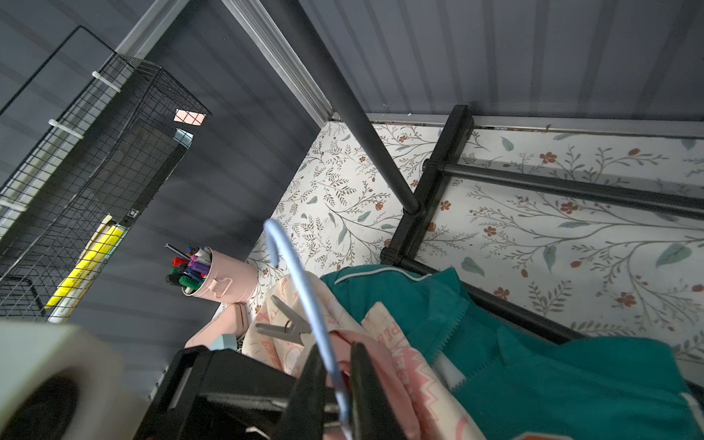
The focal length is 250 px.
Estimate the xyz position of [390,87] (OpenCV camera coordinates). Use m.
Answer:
(0.104, -0.254, 0.520)

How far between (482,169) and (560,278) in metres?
0.154

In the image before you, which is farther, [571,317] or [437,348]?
[571,317]

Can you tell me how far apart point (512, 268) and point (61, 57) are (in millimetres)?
693

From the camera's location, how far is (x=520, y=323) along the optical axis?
10.34 inches

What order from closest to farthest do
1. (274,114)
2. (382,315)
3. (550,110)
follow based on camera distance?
(382,315) < (550,110) < (274,114)

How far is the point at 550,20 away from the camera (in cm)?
29.2

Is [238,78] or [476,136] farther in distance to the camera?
[238,78]

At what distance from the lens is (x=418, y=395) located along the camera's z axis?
0.169 m

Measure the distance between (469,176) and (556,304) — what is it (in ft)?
0.586

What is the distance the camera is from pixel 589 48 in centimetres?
29.5

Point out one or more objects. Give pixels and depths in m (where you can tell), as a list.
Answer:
- pink metal cup [228,282]: 0.496 m
- teal jacket [534,343]
- whitish-grey clothespin [292,314]

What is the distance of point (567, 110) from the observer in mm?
369

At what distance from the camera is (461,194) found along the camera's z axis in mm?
390

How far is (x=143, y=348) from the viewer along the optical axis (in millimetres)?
551

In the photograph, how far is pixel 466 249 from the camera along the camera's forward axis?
0.353 m

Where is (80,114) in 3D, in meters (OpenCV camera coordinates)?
(-0.401, -0.146, 0.379)

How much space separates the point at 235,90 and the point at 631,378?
66.8 centimetres
